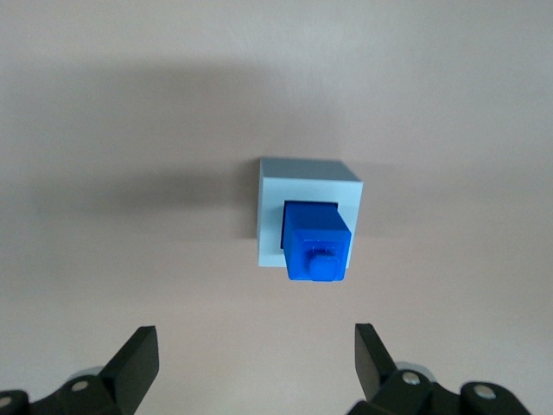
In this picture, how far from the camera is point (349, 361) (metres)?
0.493
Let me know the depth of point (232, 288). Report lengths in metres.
0.429
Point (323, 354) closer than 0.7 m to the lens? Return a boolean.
True
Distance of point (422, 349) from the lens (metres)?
0.498
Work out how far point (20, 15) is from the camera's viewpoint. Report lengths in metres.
0.303
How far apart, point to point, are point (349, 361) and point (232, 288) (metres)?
0.217
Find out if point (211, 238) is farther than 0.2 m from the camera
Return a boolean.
True
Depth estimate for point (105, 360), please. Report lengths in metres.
0.453
